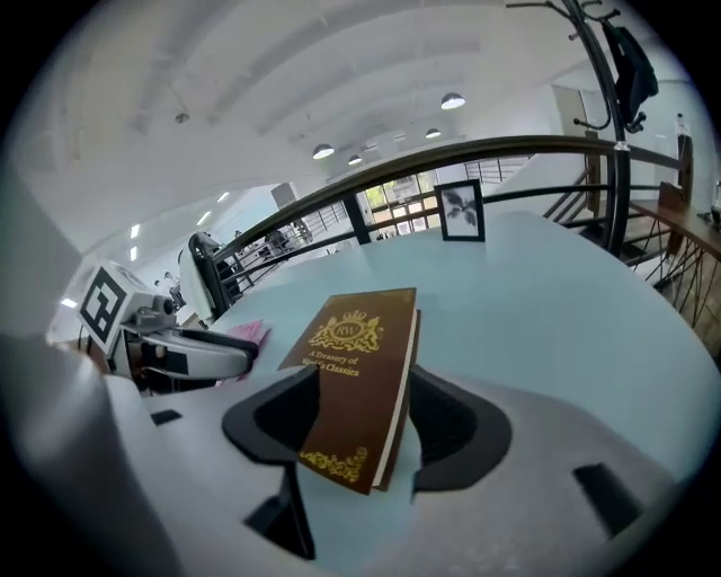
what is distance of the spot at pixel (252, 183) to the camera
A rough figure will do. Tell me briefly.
The camera is 3.3 metres from the spot at pixel (252, 183).
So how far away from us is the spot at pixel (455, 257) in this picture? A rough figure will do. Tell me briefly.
Roughly 0.4 metres from the viewpoint.
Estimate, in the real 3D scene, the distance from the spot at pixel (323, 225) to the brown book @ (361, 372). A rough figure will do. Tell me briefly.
Best guess: 6.2 metres.
